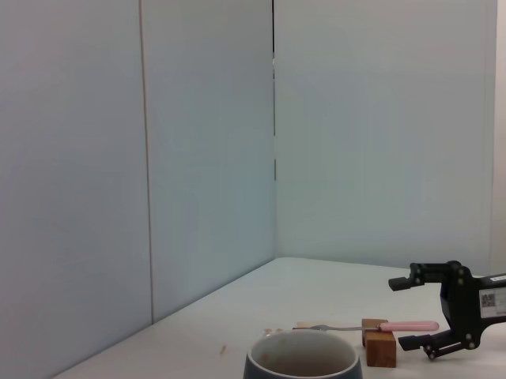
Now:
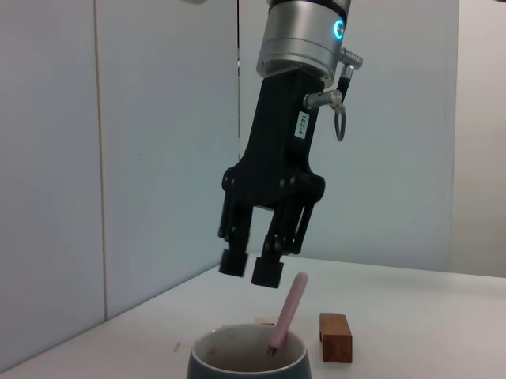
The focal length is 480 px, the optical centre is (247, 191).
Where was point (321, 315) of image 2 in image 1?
[363, 320]
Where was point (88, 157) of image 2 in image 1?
[136, 167]
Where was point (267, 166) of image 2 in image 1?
moved
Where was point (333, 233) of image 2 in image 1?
[370, 237]
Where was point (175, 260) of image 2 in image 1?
[215, 264]
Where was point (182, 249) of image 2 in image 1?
[222, 253]
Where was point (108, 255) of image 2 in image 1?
[155, 260]
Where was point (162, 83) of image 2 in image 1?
[203, 93]
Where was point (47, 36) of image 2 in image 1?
[100, 53]
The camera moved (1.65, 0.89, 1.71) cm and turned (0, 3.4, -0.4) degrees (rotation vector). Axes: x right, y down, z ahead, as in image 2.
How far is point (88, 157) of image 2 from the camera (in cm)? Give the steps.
Same point in image 1: (136, 167)
Lens distortion: small
With the camera's turn undone = (136, 167) rotated by (0, -3.4, 0.4) degrees = (106, 166)
Shift in x = 106 - 88 = 18 px
Pixels from centre = 106 - 247 = -141 px
Depth = (focal length × move right - pixels from centre × move ahead) / shift = (480 × 1.65 - (-141) × 1.71) / 18 = (792 - (-241.11)) / 18 = 1033.11 / 18 = 57.4 cm
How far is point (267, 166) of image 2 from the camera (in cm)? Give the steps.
Same point in image 1: it moved, so can't triangulate
Depth by eye ≈ 32.4 cm
